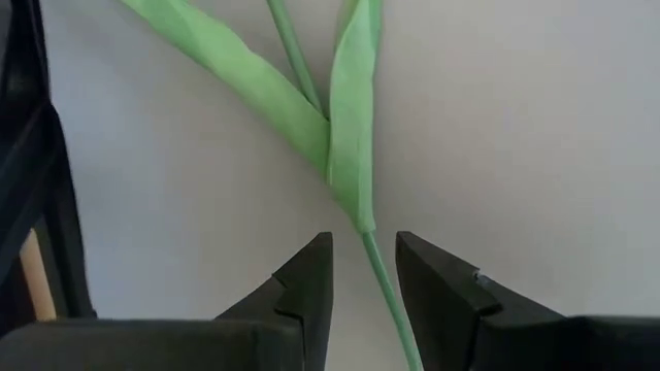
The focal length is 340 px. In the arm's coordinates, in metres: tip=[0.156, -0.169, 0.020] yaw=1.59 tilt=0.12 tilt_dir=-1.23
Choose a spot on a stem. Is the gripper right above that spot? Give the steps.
Stem: pixel (376, 270)
Spot straight below the gripper: (364, 233)
Error right in the image ≈ 0.006 m
Error up in the image ≈ -0.018 m
Image right, in the arm's axes = (cos(yaw), sin(yaw)) = (cos(1.59), sin(1.59)) = (-0.019, 1.000)
Image up, in the arm's axes = (-sin(yaw), cos(yaw)) = (-1.000, -0.019)
Move = error right × image right + error up × image up = 0.006 × (-0.019, 1.000) + (-0.018) × (-1.000, -0.019) = (0.018, 0.006) m
New position = tip + move = (0.156, -0.169) + (0.018, 0.006) = (0.174, -0.163) m
Length of the move = √(0.018² + 0.006²) = 0.019 m
Lined up (within 0.02 m)? 0.019 < 0.02, so yes
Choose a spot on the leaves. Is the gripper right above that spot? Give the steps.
Leaves: pixel (350, 124)
Spot straight below the gripper: (364, 233)
Error right in the image ≈ -0.005 m
Error up in the image ≈ 0.039 m
Image right, in the arm's axes = (cos(yaw), sin(yaw)) = (cos(1.59), sin(1.59)) = (-0.019, 1.000)
Image up, in the arm's axes = (-sin(yaw), cos(yaw)) = (-1.000, -0.019)
Move = error right × image right + error up × image up = -0.005 × (-0.019, 1.000) + 0.039 × (-1.000, -0.019) = (-0.039, -0.006) m
New position = tip + move = (0.156, -0.169) + (-0.039, -0.006) = (0.117, -0.175) m
Length of the move = √((-0.039)² + (-0.006)²) = 0.039 m
Lined up (within 0.02 m)? 0.039 ≥ 0.02, so no
